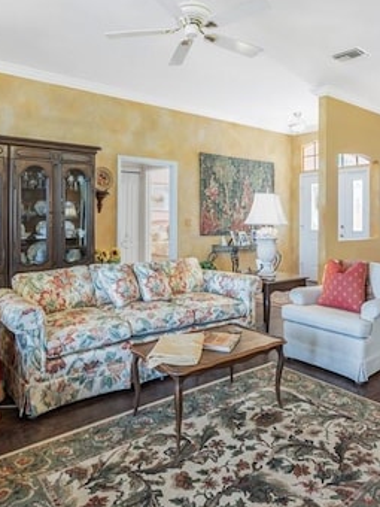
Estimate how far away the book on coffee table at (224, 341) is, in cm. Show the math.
Edges: (203, 339), (239, 341)
Real size ≈ 23.0 cm
Size in the image = √((239 - 203)² + (341 - 339)²) = 36 px
Focal length ≈ 400 px
Distance from the camera = focal length · real size / size in the image = 400 · 23.0 / 36 = 255.6 cm
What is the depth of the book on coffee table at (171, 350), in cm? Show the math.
Edges: (148, 354), (202, 351)
Real size ≈ 32.6 cm
Size in the image = √((202 - 148)² + (354 - 351)²) = 54 px
Distance from the camera = focal length · real size / size in the image = 400 · 32.6 / 54 = 241.5 cm
